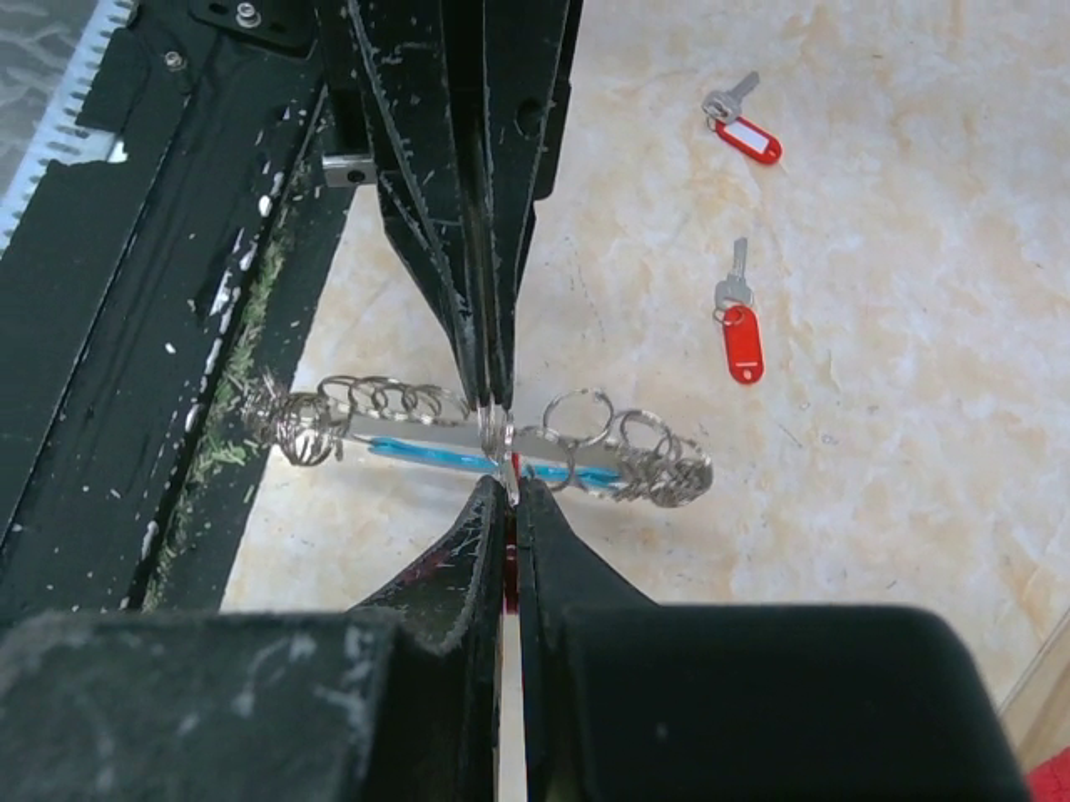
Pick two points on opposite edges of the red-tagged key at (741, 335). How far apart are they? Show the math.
Real size ≈ 4.8 cm
Endpoints: (736, 305), (749, 383)
Apparent size = √((749 − 736)² + (383 − 305)²) = 79 px
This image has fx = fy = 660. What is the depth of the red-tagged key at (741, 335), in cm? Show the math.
Depth = focal length × real size / apparent size = 660 × 4.8 / 79 = 40.1 cm
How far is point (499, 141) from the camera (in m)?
0.166
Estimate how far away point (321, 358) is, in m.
0.355
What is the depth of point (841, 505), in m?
0.386
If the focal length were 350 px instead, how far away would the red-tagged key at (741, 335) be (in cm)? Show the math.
Depth = focal length × real size / apparent size = 350 × 4.8 / 79 = 21.3 cm
